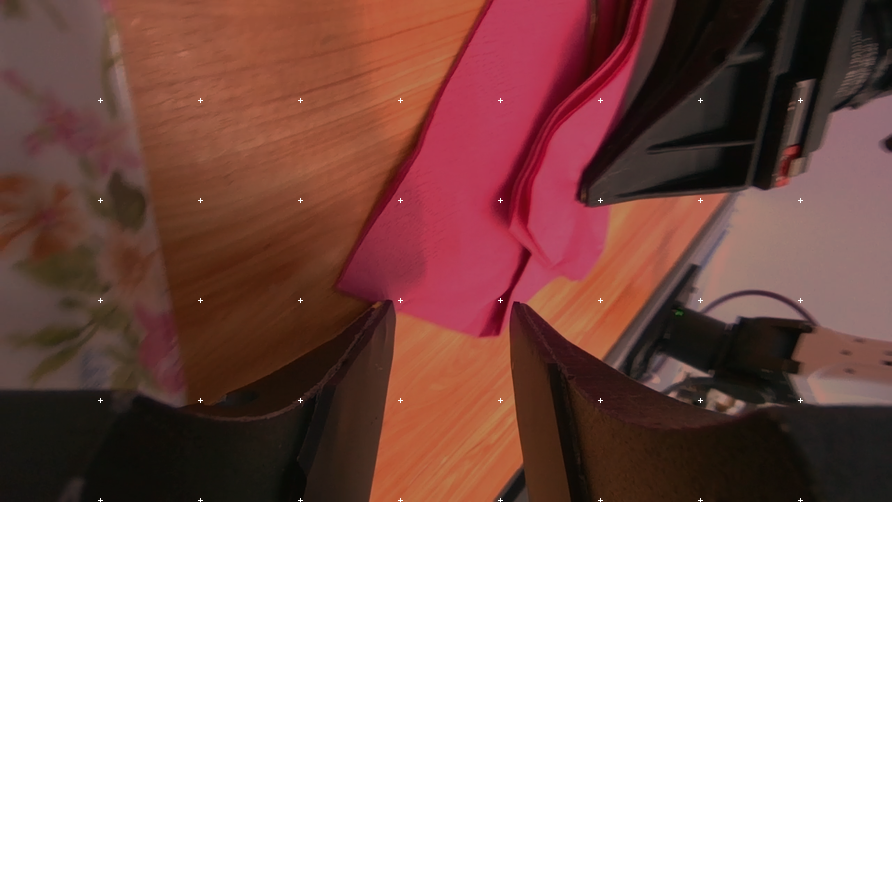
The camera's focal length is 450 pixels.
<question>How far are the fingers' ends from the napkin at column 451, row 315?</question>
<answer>3.6 centimeters.</answer>
